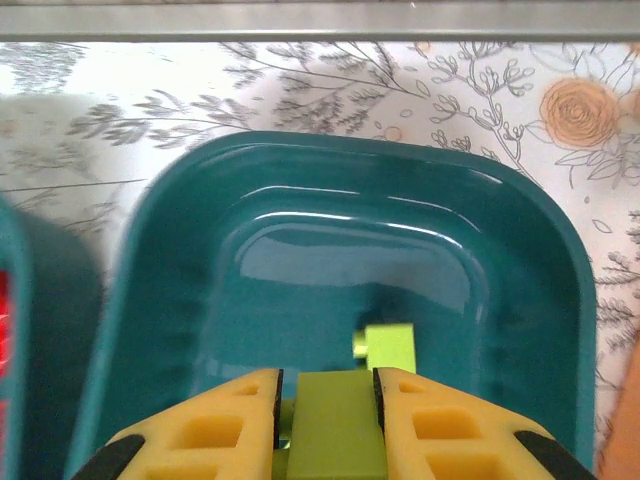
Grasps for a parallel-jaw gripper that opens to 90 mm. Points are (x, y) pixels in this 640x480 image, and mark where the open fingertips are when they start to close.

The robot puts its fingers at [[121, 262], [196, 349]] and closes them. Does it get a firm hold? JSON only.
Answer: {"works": false, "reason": "off_balance"}

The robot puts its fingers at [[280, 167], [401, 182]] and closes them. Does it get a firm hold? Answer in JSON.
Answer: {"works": false, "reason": "too_narrow"}

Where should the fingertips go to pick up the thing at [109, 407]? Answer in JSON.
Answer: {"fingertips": [[337, 235], [342, 118]]}

